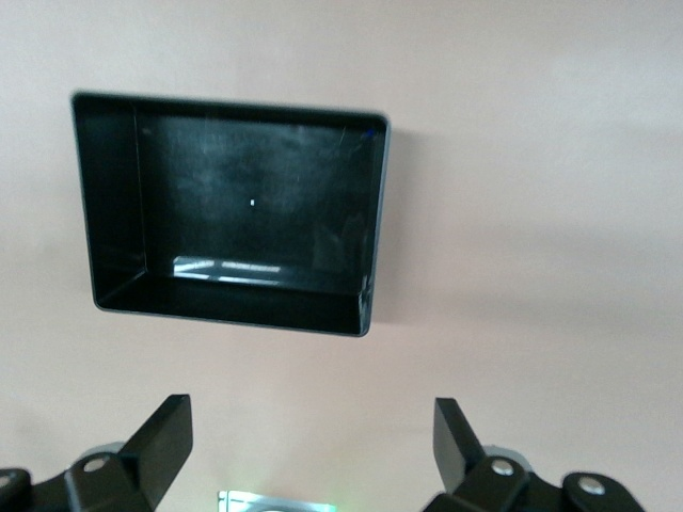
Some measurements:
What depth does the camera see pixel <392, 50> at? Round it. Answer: Roughly 18 inches.
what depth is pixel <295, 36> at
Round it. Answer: It's about 19 inches away.
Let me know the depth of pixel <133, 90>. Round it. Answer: It's roughly 20 inches from the lens.
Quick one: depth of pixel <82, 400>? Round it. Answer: 25 inches or so.
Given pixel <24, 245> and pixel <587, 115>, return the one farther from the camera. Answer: Pixel <24, 245> sits farther back.
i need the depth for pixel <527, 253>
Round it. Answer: 21 inches.
